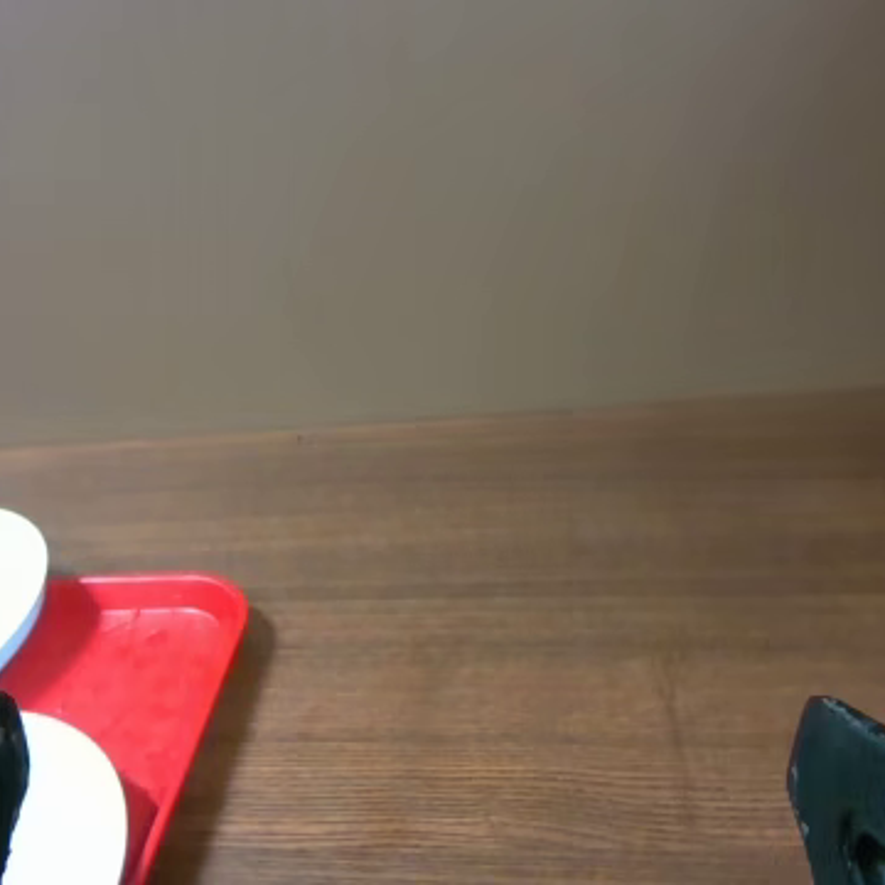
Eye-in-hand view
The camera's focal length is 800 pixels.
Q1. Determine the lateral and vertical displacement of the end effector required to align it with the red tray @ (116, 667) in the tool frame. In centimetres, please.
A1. It's 14.5 cm to the left and 19.3 cm down.

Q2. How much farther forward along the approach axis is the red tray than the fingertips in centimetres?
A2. 23.6 cm forward.

